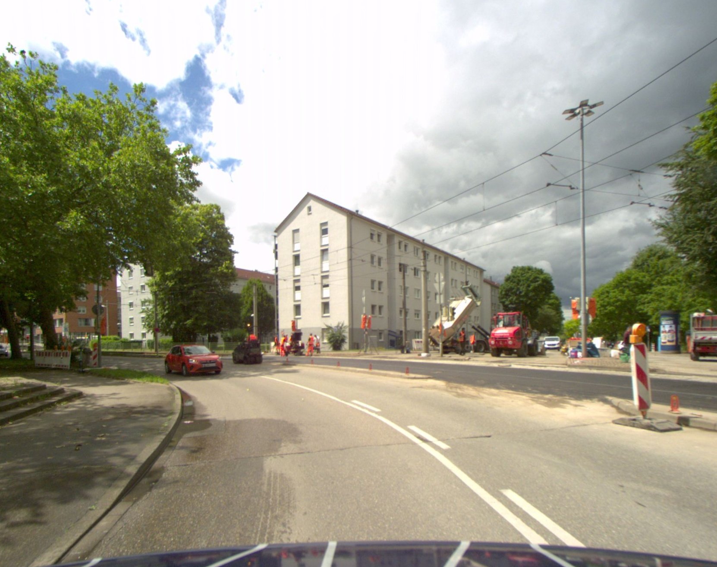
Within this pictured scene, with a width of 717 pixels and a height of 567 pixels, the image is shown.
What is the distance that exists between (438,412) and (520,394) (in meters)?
3.12

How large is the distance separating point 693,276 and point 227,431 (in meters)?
43.0

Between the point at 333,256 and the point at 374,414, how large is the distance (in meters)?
33.8

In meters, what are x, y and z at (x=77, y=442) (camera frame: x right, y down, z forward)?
(-4.53, 2.52, 5.70)

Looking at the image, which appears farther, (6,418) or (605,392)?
(605,392)

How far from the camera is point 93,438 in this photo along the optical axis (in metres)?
5.98

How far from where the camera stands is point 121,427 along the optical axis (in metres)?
6.80

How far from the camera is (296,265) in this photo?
44.5 metres

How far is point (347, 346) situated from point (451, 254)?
29973 millimetres

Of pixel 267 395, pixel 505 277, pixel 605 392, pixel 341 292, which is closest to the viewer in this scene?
pixel 605 392

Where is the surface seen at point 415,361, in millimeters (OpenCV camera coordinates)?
(3120, 4449, 22013)

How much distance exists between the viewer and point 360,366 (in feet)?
64.6

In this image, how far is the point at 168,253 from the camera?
28.6 meters

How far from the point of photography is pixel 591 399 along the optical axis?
29.4 ft

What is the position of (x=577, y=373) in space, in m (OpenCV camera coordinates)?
(7.83, 3.29, 14.36)

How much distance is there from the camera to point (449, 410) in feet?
27.3

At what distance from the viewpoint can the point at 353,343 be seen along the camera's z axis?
39.5 metres

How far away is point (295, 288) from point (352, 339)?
946 cm

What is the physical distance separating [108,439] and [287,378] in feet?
33.5

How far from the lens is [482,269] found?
253 ft

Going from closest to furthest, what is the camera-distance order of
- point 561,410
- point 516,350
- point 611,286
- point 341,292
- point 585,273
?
1. point 561,410
2. point 585,273
3. point 516,350
4. point 341,292
5. point 611,286

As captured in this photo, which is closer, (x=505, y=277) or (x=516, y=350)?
(x=516, y=350)
